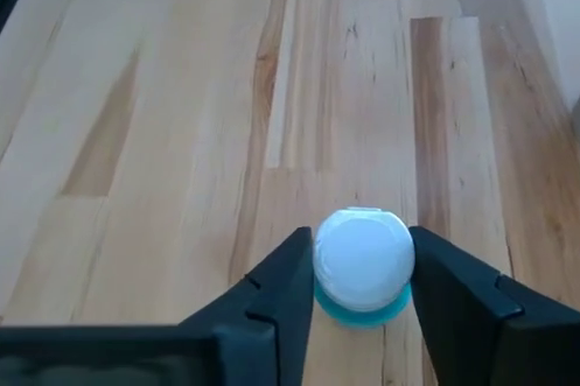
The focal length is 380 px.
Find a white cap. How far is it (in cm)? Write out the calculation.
Position in the image: (364, 252)
Opposite edges: (363, 208), (363, 310)
Apparent span = 310 - 208 = 102 px
Actual span: about 2.6 cm
Depth = focal length * actual span / apparent span = 380 * 2.6 / 102 = 9.7 cm
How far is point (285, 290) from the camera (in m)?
0.066
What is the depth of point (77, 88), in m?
0.264
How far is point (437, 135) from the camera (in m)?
0.220
